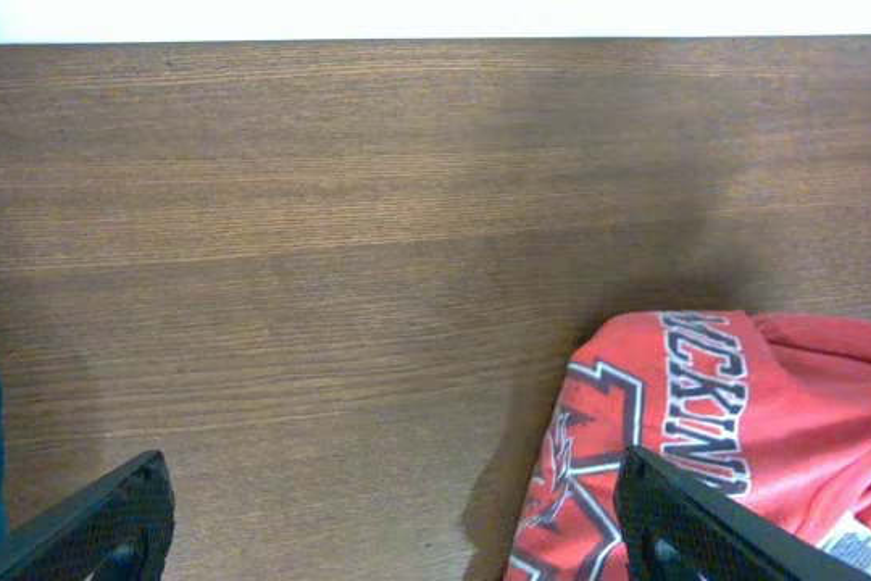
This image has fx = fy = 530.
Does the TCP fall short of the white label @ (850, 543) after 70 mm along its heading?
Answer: yes
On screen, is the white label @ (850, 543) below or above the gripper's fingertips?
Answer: below
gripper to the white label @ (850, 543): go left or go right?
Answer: right
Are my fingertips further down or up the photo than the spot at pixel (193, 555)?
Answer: up
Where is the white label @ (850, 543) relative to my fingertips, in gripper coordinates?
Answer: 254 mm right / 183 mm down / 130 mm forward
